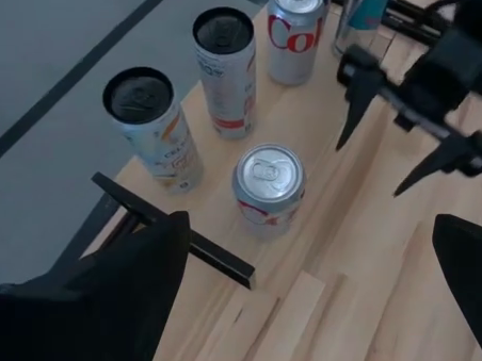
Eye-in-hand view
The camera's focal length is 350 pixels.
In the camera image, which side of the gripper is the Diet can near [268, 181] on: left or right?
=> left
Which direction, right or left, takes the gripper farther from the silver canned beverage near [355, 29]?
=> left
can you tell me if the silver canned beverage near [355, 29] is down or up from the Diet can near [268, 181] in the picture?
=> up
